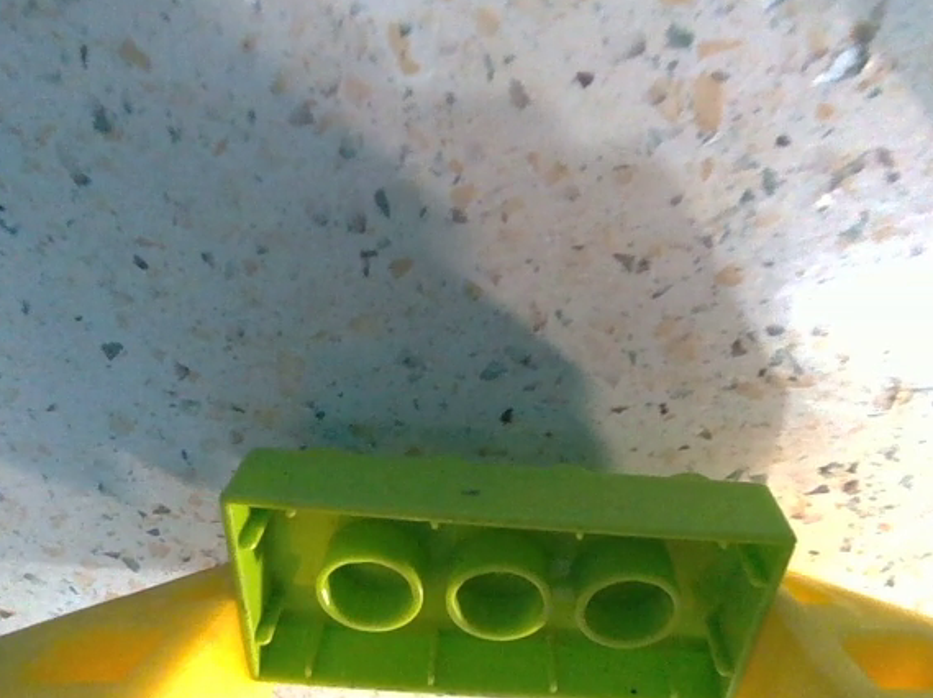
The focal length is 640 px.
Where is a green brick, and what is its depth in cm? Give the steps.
Position in the image: (438, 577)
Endpoints: (234, 562), (772, 596)
Size in pixels = sqrt((772 - 234)^2 + (596 - 562)^2) = 539 px
Physical size: about 6.6 cm
Depth = focal length * physical size / size in pixels = 640 * 6.6 / 539 = 7.8 cm
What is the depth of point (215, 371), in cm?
8.4
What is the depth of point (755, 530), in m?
0.073
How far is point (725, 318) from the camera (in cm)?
7.8
